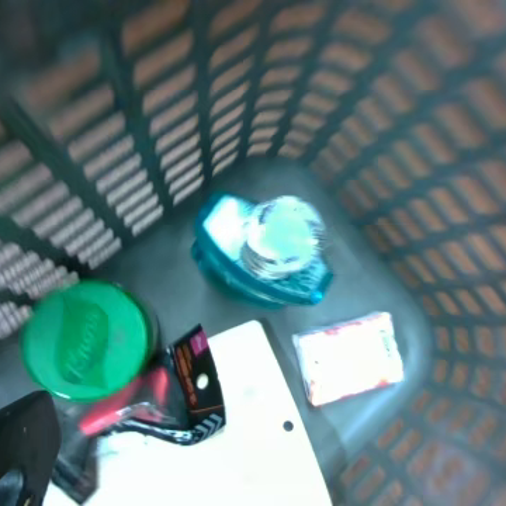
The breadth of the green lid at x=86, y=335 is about 6.4 cm.
